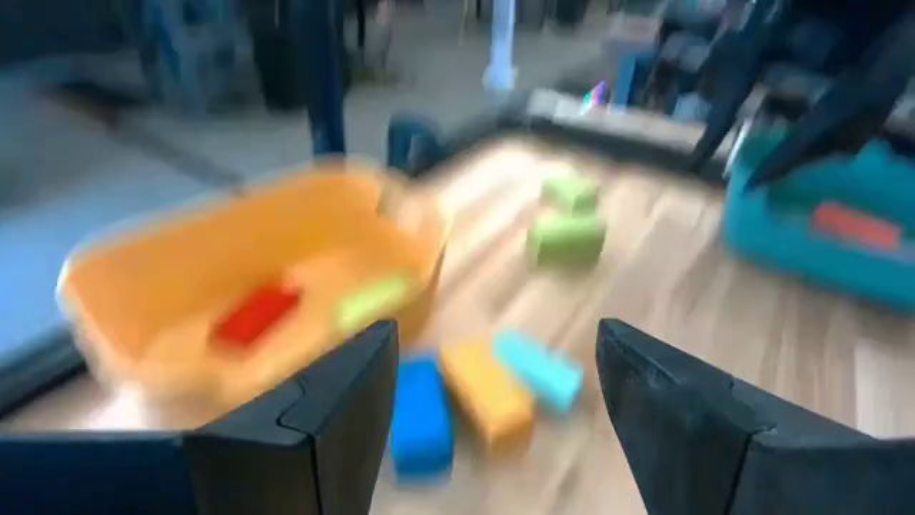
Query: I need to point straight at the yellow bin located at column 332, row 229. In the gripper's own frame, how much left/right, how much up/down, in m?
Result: Left 0.116 metres, then down 0.050 metres
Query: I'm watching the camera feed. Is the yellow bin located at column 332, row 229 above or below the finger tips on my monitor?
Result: Above
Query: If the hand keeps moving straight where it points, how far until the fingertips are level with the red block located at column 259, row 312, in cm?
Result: Approximately 19.2 centimetres
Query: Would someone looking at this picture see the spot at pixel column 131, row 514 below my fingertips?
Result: Yes
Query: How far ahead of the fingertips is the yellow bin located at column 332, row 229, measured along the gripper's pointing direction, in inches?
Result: Approximately 10.6 inches
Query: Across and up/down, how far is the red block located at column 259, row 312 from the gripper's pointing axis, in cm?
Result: Left 15.0 centimetres, then down 8.7 centimetres
